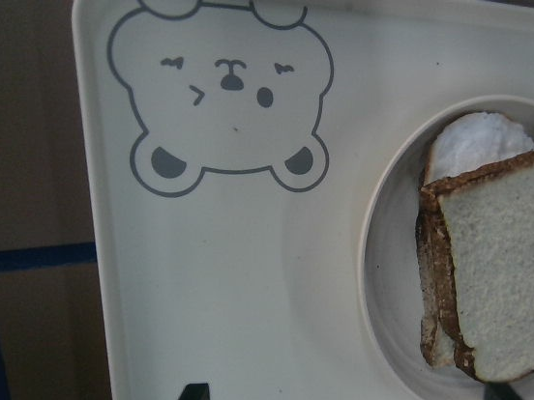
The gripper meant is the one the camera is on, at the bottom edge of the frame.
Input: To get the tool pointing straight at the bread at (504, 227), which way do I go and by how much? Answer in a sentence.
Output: You'd go 93 mm to the right and 51 mm up.
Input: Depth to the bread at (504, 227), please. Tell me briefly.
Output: 243 mm from the camera.
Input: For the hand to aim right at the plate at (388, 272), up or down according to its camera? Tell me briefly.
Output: Up, as the camera sees it.
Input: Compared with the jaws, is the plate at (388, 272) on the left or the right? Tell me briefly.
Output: Right for the plate at (388, 272).
